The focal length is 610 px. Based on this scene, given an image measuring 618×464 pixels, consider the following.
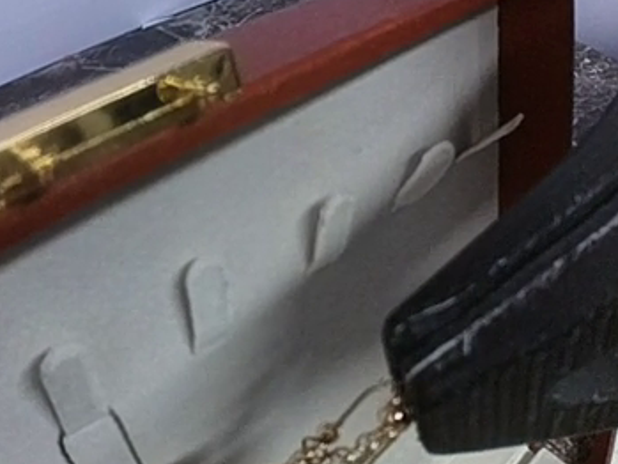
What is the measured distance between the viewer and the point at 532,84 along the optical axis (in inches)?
5.39

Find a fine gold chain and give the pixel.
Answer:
(346, 450)

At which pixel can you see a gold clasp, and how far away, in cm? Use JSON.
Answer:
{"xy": [92, 126], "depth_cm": 5.5}

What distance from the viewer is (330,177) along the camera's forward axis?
10.6 cm

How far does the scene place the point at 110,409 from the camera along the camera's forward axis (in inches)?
3.50

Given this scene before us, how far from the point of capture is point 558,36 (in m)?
0.126

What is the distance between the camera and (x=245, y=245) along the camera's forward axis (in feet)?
0.316

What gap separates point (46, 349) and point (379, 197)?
0.226 ft

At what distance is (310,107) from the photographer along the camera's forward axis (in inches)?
3.77

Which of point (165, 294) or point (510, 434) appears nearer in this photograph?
point (510, 434)

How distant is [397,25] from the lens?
0.275 ft

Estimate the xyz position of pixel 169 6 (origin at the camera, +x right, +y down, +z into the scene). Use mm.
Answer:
(-144, -234, 591)

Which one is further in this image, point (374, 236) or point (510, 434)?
point (374, 236)

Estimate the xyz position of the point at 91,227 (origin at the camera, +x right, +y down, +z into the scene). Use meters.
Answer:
(-0.028, 0.000, 0.075)

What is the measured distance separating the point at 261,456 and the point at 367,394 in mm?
34

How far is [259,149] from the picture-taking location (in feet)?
0.299

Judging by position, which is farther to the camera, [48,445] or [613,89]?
[613,89]

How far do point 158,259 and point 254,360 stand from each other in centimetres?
3.3
